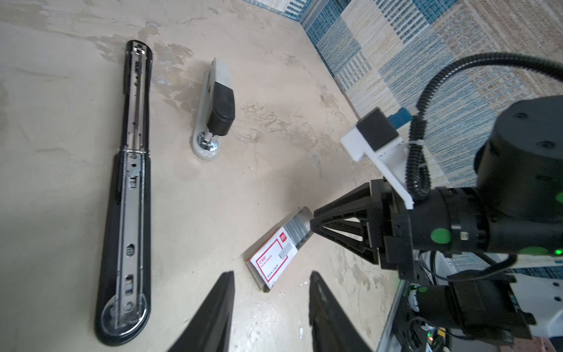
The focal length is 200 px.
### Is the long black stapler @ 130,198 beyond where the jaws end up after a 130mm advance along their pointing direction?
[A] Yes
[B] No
[B]

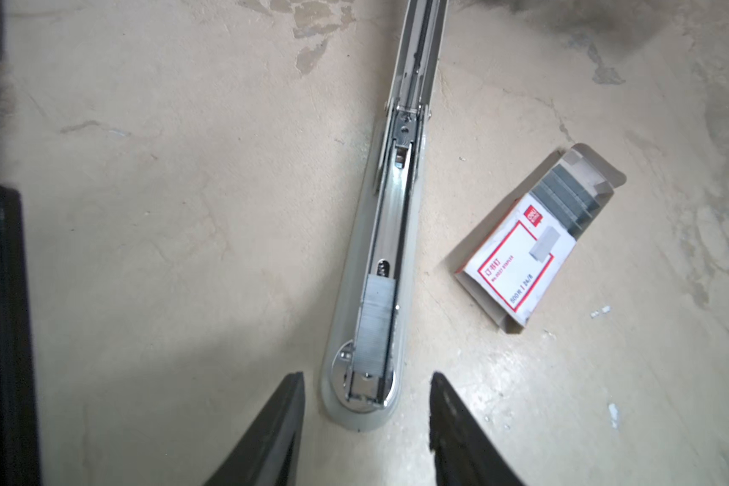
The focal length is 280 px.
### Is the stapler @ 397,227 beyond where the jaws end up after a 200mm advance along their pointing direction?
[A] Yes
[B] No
[B]

